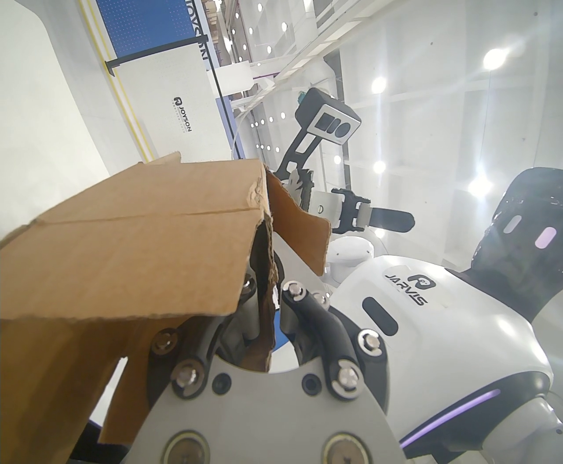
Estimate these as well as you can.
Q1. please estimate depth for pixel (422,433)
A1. 0.22 meters

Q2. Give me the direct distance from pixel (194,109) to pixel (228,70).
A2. 3.30 meters

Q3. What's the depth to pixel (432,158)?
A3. 3.71 meters

